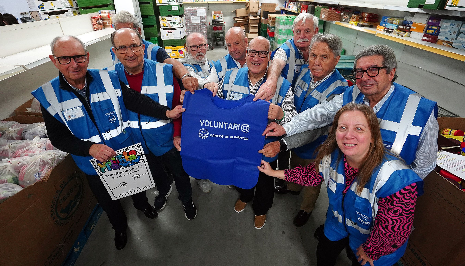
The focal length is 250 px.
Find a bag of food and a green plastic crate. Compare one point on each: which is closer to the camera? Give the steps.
Bag of food: at (36, 169), depth ≈ 160.8 cm
Green plastic crate: at (96, 8), depth ≈ 399.7 cm
Comparison: 160.8 < 399.7
Closer to the camera: bag of food
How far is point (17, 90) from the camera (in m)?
2.320
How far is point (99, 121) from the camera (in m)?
1.430
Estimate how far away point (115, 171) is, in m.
1.475
